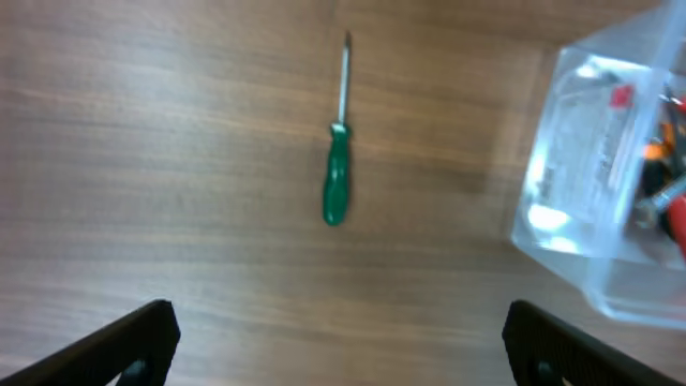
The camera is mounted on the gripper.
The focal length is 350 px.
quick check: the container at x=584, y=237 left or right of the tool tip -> right
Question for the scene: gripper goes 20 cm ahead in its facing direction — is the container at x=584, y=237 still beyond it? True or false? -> false
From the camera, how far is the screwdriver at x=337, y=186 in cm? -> 25
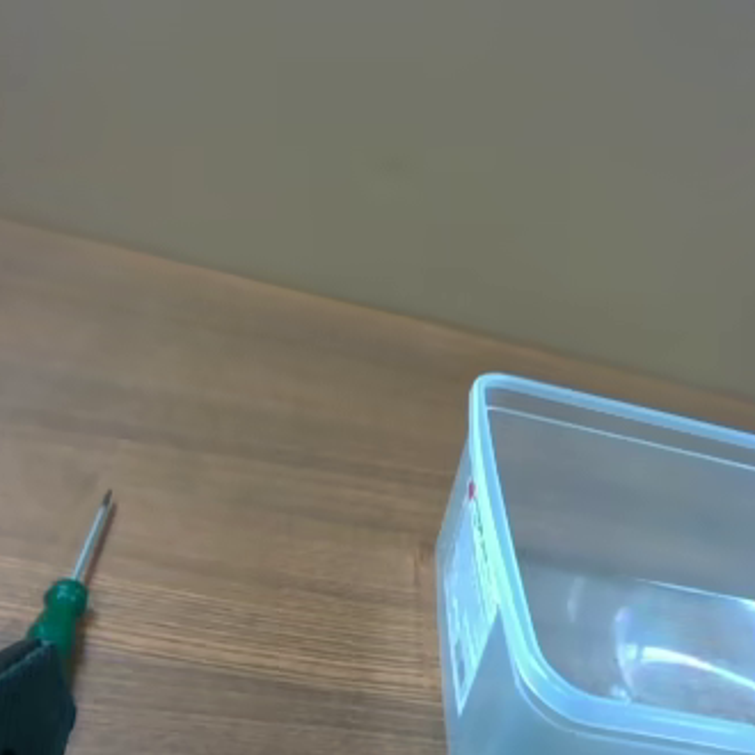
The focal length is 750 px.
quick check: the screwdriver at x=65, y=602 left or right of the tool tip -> left
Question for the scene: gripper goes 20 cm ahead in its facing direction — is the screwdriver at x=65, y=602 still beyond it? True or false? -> false
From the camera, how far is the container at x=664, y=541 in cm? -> 38
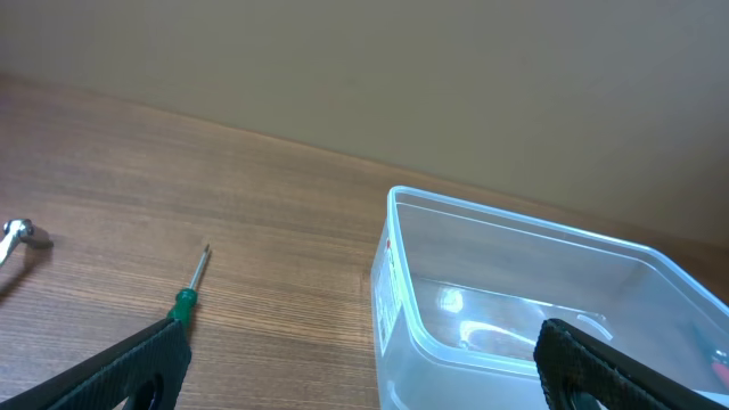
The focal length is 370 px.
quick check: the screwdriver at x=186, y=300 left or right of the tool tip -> left
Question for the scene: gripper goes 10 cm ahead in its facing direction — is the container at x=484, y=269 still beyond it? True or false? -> true
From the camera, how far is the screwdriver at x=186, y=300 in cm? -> 28
